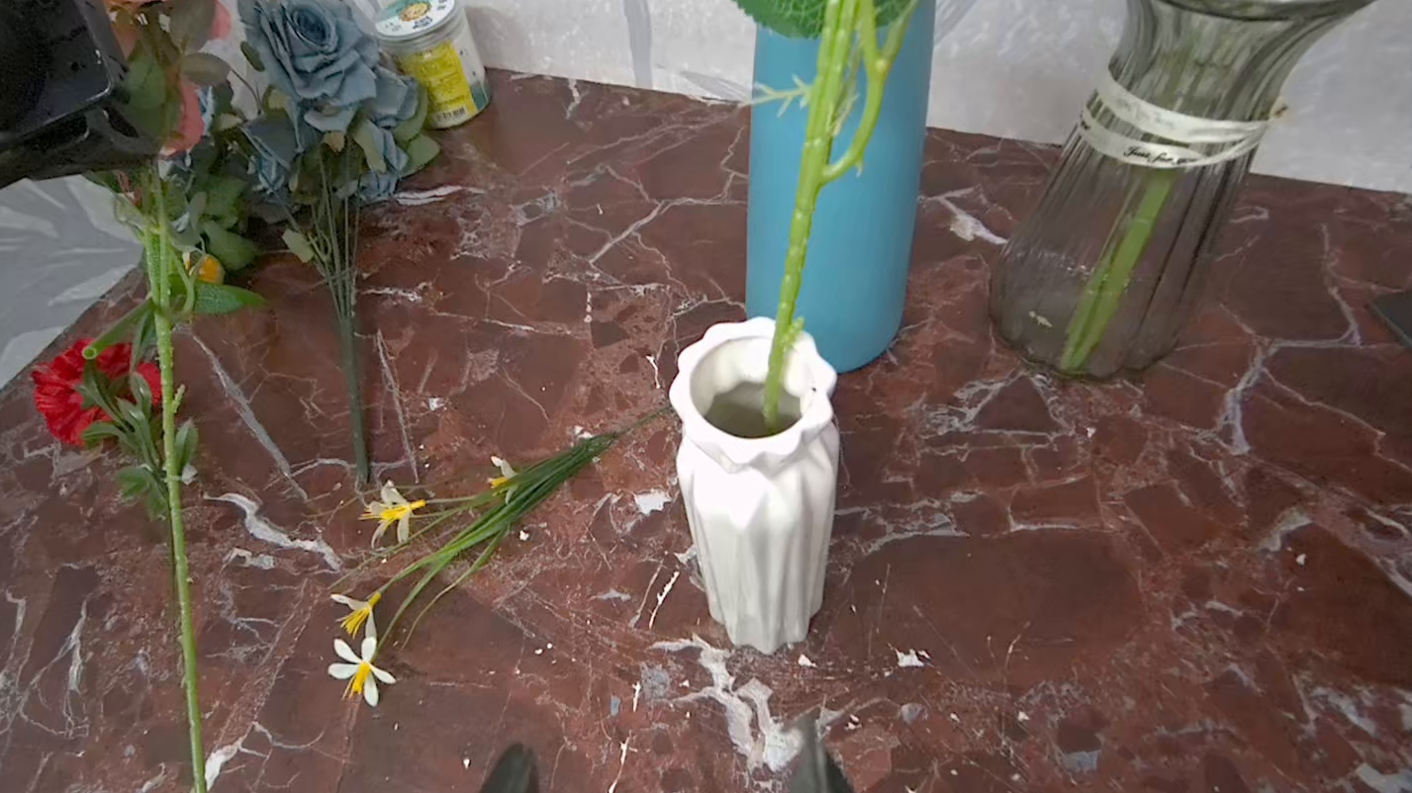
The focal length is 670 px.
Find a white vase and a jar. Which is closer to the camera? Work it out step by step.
White vase: pixel (756, 484), depth: about 21.6 cm
Jar: pixel (426, 39), depth: about 59.4 cm
Comparison: 21.6 < 59.4
Closer to the camera: white vase
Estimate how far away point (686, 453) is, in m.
0.234
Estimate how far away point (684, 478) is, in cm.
24.1
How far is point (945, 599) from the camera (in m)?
0.342
